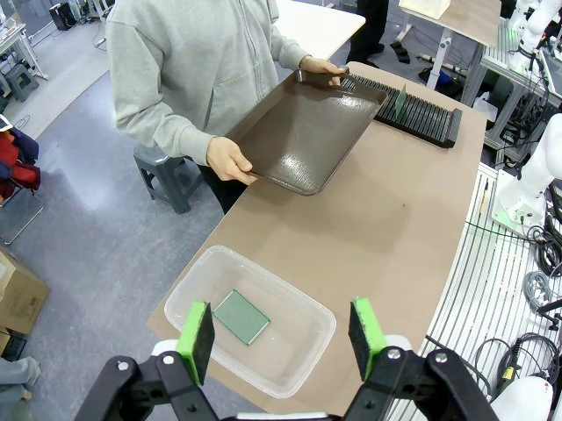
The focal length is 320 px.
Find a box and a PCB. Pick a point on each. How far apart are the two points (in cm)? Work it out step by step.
Box: at (303, 346), depth ~ 66.6 cm
PCB: at (241, 317), depth ~ 70.4 cm
Offset across the image ~ 15.2 cm
Depth offset = 70.4 - 66.6 = 3.8 cm
Distance = sqrt(offset across the image**2 + depth offset**2) = sqrt(15.2**2 + 3.8**2) = 15.7 cm
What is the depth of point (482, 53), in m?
1.52
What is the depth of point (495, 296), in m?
0.81
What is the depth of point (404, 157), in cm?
91.3
